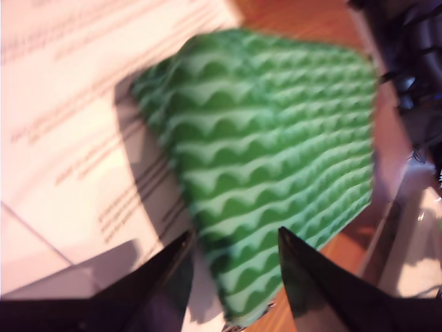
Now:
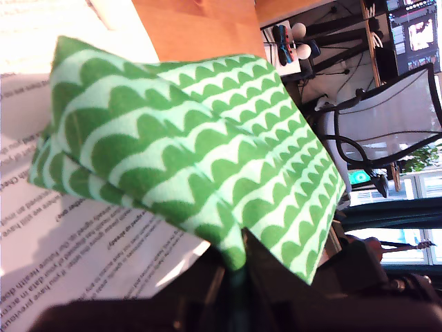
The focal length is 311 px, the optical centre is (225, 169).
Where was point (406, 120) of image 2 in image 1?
out of view
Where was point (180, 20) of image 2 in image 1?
out of view
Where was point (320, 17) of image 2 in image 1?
out of view
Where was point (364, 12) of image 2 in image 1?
out of view
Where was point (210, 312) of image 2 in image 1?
on the gripper
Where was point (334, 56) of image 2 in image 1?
out of view
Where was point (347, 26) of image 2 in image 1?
out of view
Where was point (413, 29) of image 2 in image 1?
out of view
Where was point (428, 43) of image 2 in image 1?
out of view
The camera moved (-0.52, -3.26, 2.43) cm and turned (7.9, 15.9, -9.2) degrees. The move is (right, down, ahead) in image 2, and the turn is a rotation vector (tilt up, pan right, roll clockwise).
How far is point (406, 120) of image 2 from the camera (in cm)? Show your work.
In image 1: out of view, so can't triangulate
Depth ≈ 143.4 cm
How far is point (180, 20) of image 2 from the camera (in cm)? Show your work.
In image 1: out of view, so can't triangulate
Depth ≈ 27.2 cm
